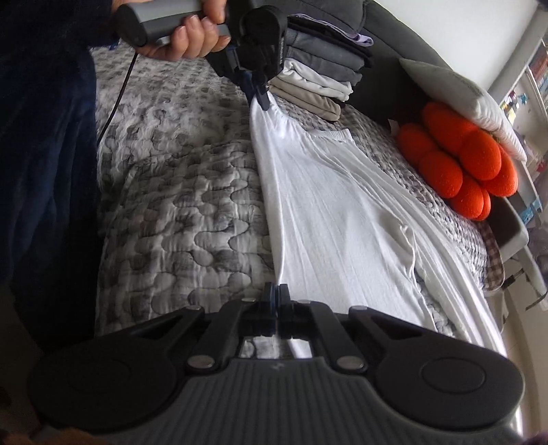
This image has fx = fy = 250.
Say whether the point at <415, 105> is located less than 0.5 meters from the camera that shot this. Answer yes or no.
no
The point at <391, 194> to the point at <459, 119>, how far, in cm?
39 centimeters
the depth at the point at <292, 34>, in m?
0.40 meters
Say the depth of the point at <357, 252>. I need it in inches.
8 inches
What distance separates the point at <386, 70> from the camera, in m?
0.64 meters
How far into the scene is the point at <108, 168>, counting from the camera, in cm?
24 centimeters
